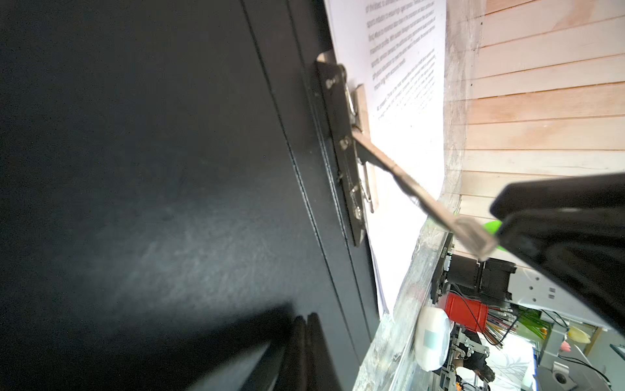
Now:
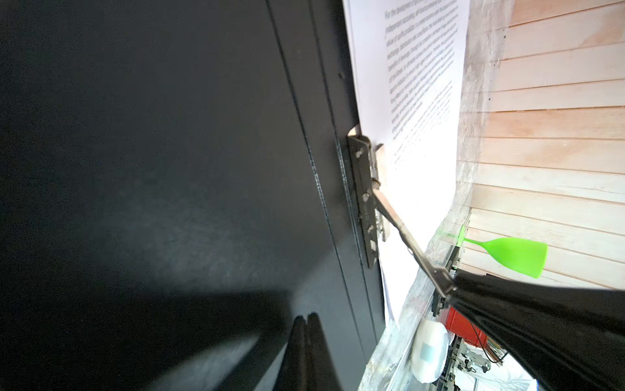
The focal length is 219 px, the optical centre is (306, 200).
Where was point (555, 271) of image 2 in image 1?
hidden
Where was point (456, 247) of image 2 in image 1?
[450, 234]
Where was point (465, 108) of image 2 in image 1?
[449, 91]
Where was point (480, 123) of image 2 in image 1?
[464, 109]
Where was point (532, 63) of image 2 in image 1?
[509, 48]
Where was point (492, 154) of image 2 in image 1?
[477, 141]
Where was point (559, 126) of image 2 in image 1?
[539, 108]
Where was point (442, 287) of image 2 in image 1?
moved
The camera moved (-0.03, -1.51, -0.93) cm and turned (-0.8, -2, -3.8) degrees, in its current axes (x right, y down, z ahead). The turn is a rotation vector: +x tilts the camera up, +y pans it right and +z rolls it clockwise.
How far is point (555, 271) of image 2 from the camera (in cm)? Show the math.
Same point in image 1: hidden, so can't triangulate
Depth by eye ≈ 64.5 cm
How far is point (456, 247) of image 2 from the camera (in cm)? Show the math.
Same point in image 1: (450, 234)
Lens distortion: small
With the camera's turn undone = (450, 234) rotated by (0.8, 2, 3.8) degrees = (458, 242)
Shift in y = 242 - 247 = -5 px, too small to triangulate
Depth by eye ≈ 58.1 cm
